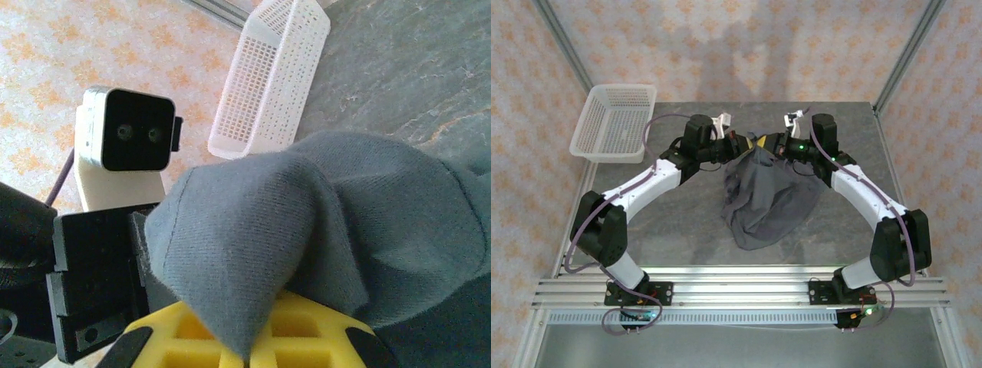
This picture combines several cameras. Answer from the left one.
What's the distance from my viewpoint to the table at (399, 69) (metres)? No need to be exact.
About 0.40m from the camera.
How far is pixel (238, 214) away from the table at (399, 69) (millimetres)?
422mm or so.
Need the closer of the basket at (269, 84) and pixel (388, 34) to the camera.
Pixel (388, 34) is nearer the lens.
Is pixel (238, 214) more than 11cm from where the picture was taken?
Nope.
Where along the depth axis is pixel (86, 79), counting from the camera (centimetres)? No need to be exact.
64cm or so.
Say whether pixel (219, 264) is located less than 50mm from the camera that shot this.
Nope.
